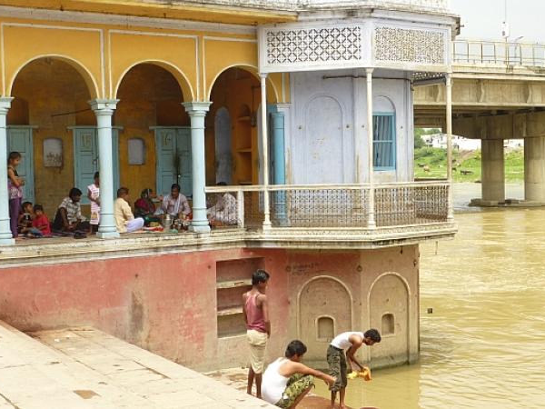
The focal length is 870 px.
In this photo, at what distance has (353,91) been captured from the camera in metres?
14.3

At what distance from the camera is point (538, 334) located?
16755 mm

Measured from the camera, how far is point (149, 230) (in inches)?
535

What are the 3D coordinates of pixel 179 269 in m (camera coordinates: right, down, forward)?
(-1.37, 0.96, 12.82)

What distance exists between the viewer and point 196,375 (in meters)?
9.78

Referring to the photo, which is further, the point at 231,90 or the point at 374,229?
the point at 231,90

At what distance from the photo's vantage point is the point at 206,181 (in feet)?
53.5

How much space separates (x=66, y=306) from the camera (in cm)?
1179

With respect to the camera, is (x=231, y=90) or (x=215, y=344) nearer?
(x=215, y=344)

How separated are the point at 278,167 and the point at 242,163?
1443mm

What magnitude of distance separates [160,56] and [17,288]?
13.2 ft

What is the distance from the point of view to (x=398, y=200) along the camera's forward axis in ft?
45.9

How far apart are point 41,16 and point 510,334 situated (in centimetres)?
1051

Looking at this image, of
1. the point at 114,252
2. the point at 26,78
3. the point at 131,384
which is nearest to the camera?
the point at 131,384

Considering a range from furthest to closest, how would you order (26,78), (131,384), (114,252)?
1. (26,78)
2. (114,252)
3. (131,384)

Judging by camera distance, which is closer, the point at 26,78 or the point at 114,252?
the point at 114,252

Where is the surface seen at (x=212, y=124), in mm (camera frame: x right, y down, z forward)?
(-1128, -1484, 16280)

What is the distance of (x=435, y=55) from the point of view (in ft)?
46.4

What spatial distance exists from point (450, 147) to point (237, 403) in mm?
7675

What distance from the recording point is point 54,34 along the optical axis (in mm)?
12098

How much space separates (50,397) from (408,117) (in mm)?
9970

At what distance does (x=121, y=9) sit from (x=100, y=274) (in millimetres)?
3737

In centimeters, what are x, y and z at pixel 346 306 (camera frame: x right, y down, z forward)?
(118, 163, 1387)
